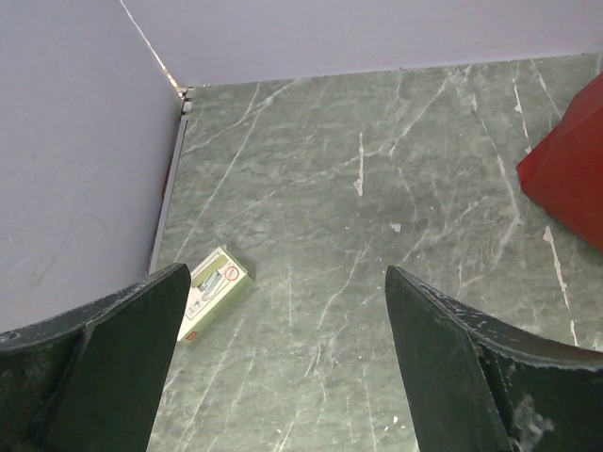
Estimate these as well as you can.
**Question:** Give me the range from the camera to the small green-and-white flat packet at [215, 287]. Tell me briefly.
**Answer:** 44.1 centimeters or so.

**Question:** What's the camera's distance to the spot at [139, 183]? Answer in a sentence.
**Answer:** It's roughly 53.0 centimeters from the lens.

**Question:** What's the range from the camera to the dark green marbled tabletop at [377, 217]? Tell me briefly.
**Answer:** Maybe 48.3 centimeters.

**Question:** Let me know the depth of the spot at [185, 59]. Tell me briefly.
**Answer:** Depth: 59.1 centimeters.

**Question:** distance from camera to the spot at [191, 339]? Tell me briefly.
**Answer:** 44.8 centimeters or so.

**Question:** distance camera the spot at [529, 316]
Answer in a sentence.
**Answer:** The camera is 40.7 centimeters from the spot at [529, 316].

